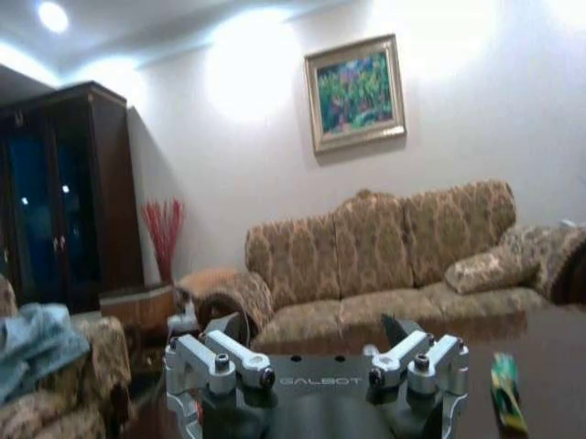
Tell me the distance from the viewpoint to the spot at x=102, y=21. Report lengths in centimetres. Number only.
267.4
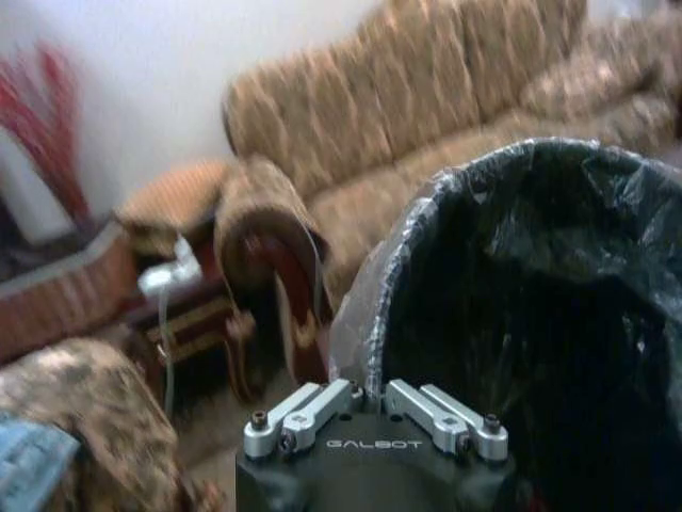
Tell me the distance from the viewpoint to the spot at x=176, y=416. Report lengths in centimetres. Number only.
139.1
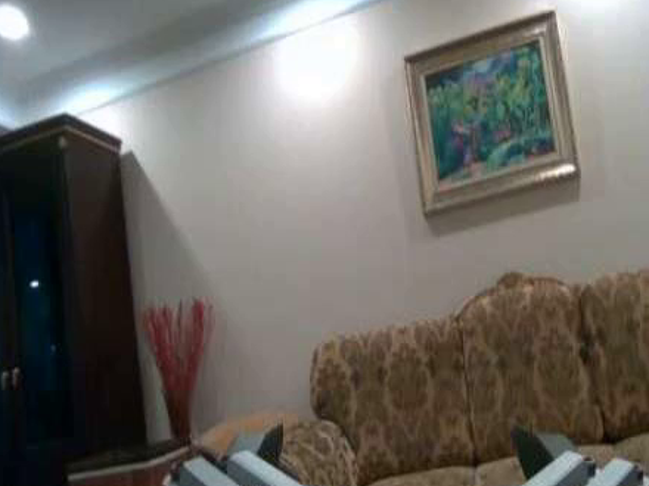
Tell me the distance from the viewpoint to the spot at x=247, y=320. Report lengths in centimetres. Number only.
276.0
